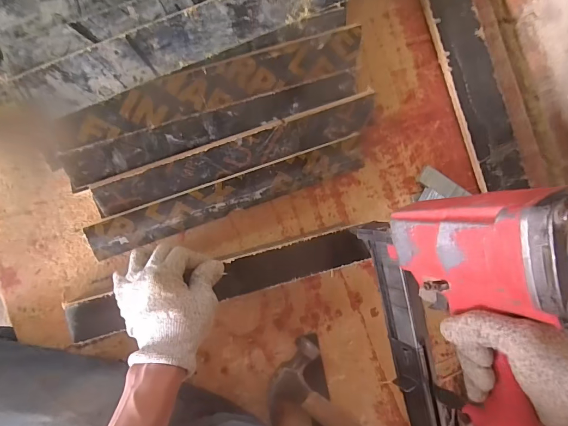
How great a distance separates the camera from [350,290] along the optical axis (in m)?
0.52

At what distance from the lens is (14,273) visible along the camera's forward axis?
434mm

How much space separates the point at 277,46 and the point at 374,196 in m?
0.25

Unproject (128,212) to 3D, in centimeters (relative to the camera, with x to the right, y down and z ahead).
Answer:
(-19.4, 0.0, 42.5)

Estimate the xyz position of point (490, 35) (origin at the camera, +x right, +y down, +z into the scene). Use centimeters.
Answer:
(31.0, -26.9, 56.5)

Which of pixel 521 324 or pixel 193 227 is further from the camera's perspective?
pixel 193 227

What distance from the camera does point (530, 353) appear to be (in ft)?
0.85

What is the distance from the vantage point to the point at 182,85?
0.39 meters

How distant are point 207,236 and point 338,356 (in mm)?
259

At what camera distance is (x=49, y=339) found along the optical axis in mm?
444

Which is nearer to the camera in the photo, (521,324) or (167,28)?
(521,324)

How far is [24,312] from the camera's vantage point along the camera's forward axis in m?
0.44

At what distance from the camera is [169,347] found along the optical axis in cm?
34.1

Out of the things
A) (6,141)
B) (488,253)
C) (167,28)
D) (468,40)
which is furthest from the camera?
(468,40)

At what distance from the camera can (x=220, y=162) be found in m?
0.44

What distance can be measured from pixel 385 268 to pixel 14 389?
443 millimetres

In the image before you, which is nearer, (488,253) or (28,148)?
(488,253)

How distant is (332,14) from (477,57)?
259 mm

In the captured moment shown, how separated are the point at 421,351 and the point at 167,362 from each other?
10.79 inches

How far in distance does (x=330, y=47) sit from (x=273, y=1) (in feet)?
0.28

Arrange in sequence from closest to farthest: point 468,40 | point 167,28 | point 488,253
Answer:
point 488,253
point 167,28
point 468,40

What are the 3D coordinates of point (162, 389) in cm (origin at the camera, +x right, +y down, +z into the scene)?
(-11.5, 16.5, 31.9)

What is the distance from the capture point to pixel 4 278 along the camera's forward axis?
0.43 meters
